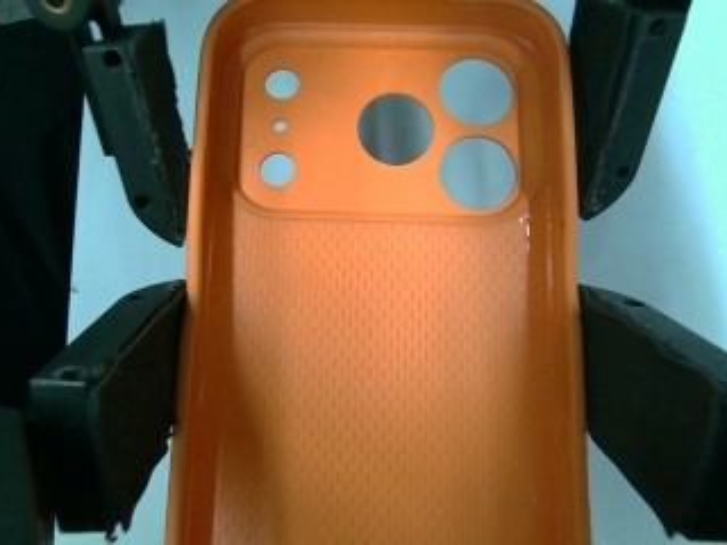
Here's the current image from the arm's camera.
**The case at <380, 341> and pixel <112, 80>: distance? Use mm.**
66

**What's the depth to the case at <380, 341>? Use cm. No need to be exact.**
9

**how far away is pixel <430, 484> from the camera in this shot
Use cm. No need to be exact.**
9

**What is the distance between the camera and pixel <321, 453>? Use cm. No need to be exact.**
9

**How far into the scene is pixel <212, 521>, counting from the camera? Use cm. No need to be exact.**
8

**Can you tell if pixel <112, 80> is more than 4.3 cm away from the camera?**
yes

